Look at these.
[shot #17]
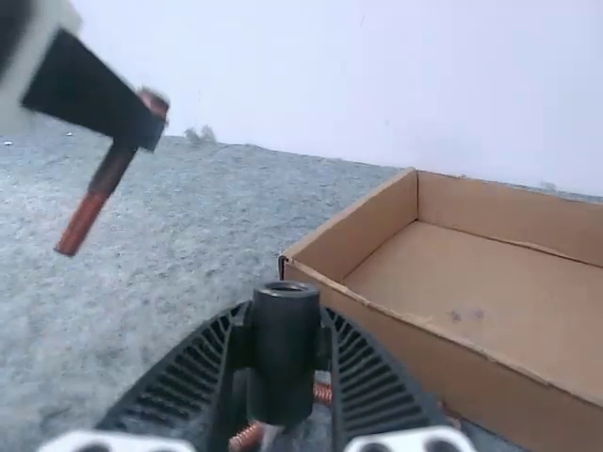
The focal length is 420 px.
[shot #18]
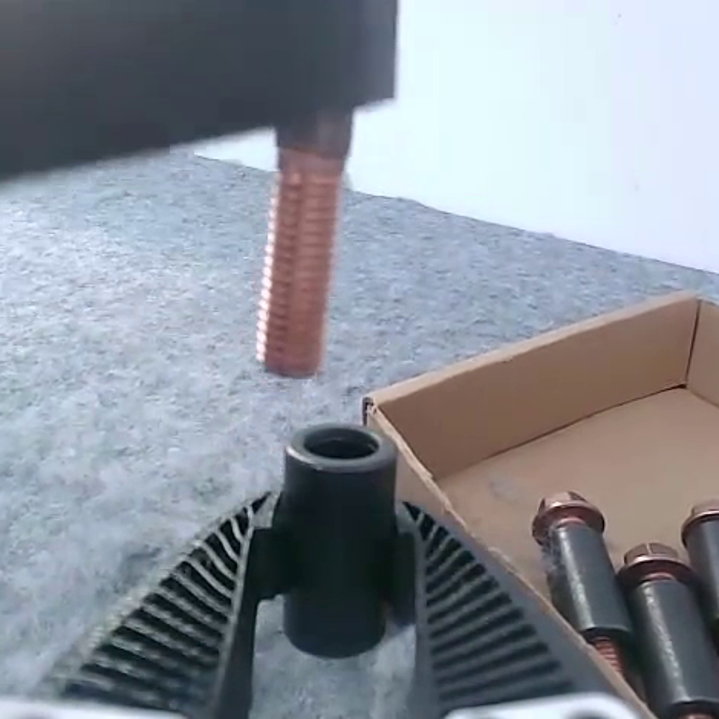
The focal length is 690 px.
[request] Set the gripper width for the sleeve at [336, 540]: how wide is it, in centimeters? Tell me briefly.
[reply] Best guess: 1.9 cm.
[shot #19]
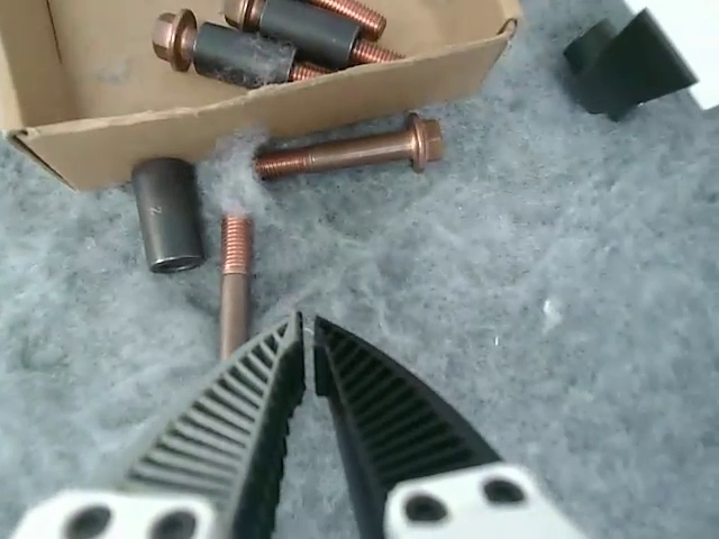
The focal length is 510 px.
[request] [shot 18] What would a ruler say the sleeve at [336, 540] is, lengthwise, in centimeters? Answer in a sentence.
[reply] I'd put the sleeve at [336, 540] at 4.1 cm.
